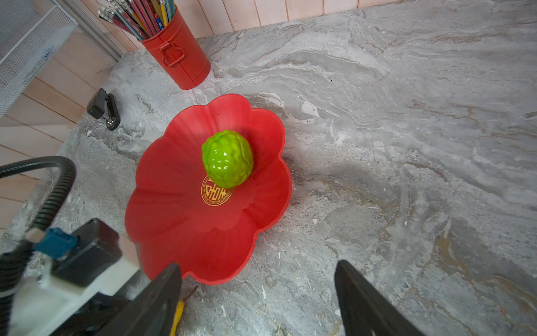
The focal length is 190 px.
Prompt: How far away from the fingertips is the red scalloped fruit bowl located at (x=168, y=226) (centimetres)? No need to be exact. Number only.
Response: 23

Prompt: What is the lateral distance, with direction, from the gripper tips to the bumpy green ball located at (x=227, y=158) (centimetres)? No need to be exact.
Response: left 3

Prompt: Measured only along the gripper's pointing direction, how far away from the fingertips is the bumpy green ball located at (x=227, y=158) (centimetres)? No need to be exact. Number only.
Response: 15

